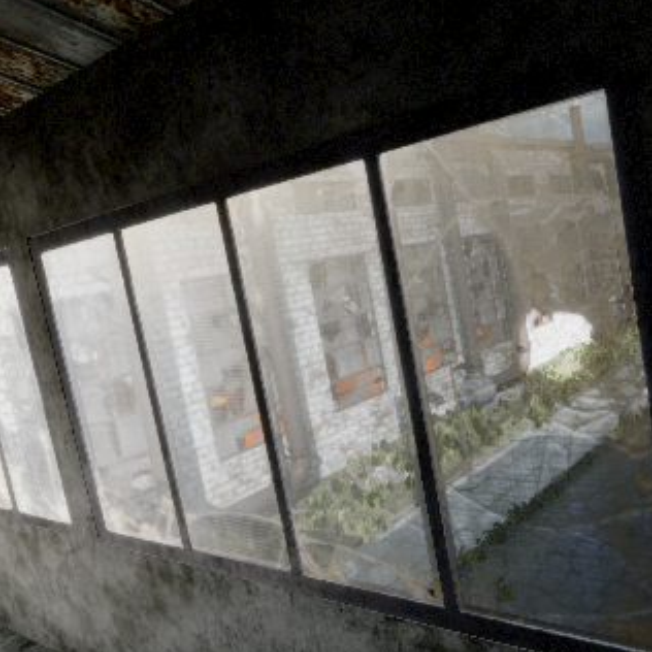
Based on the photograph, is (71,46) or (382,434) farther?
(382,434)

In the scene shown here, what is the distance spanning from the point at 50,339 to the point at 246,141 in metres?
1.80

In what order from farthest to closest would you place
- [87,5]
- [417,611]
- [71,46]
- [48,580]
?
[48,580] → [71,46] → [87,5] → [417,611]

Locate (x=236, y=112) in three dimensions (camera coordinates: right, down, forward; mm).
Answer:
(-270, -698, 2248)

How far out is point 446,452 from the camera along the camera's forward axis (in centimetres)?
2039

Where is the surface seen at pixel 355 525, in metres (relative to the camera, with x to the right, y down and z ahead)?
(0.87, 4.93, 16.64)

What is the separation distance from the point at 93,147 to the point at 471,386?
2414cm

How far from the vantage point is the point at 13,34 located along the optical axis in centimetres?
268

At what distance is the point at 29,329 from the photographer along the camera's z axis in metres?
3.69

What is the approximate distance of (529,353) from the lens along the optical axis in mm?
28740

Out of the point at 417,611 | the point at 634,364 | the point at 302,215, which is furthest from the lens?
the point at 634,364

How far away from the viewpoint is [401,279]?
6.26ft

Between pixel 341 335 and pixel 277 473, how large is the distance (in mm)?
39631

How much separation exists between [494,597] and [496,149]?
911 inches

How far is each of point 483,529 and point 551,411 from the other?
8976 millimetres

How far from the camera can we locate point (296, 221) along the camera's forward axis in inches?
853

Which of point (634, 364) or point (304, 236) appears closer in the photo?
point (304, 236)

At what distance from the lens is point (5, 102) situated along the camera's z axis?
329cm

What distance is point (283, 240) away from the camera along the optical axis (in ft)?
69.9

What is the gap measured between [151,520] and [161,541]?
51.1ft

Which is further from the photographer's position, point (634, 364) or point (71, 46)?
point (634, 364)

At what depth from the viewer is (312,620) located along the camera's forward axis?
251 centimetres

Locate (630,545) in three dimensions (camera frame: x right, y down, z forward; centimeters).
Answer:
(623, 451, 1260)
